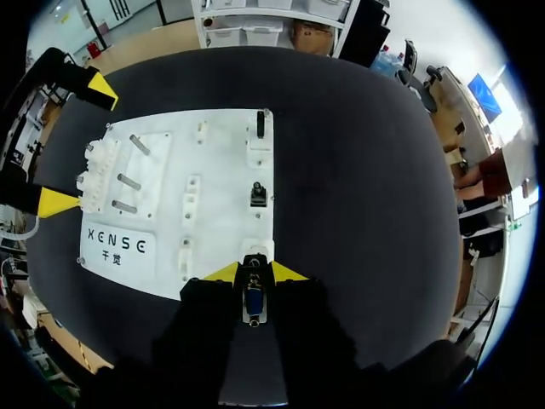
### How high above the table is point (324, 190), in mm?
Around 0 millimetres

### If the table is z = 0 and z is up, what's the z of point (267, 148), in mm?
Around 26 millimetres

